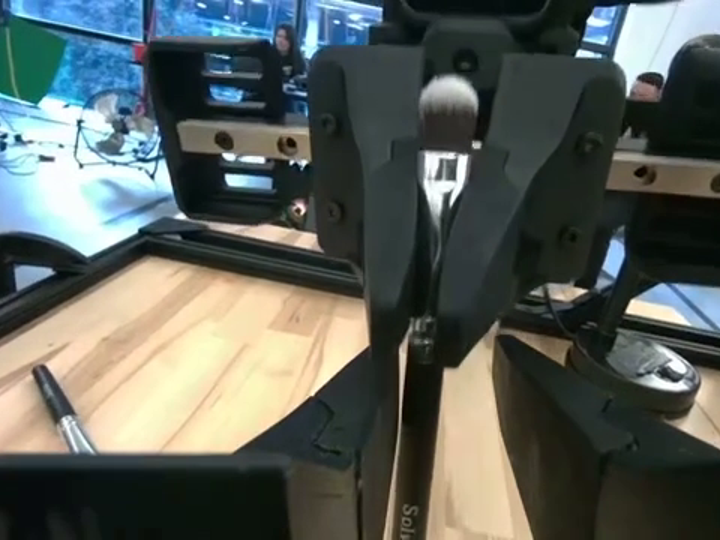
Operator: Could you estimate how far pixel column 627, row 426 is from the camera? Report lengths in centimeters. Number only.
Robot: 6.2
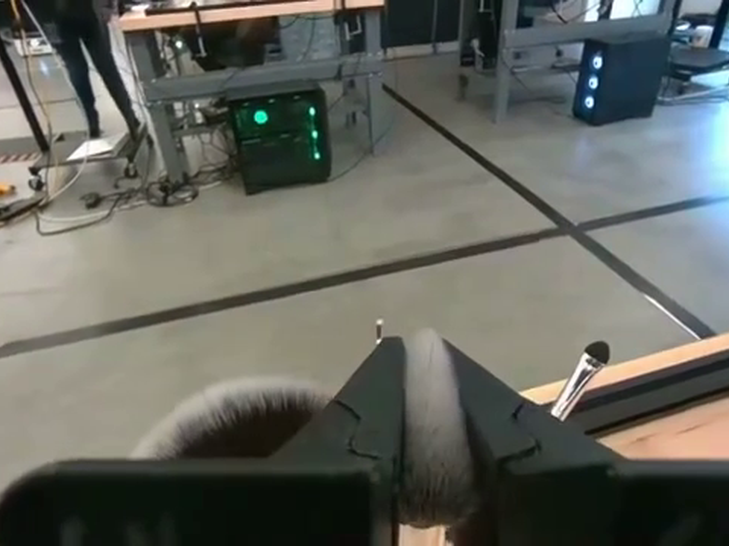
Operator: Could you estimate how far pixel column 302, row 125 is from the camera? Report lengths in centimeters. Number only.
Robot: 253.9
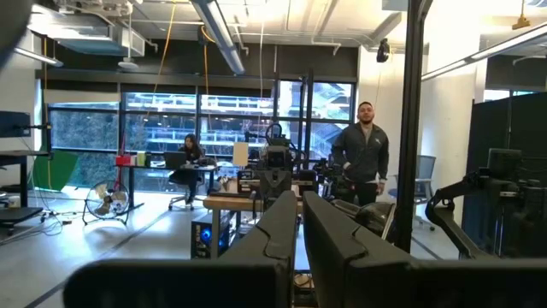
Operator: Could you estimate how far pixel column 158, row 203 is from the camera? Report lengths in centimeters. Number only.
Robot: 429.6
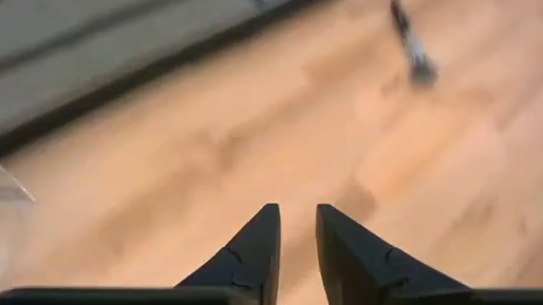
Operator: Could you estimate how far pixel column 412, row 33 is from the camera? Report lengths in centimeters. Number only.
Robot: 39.4
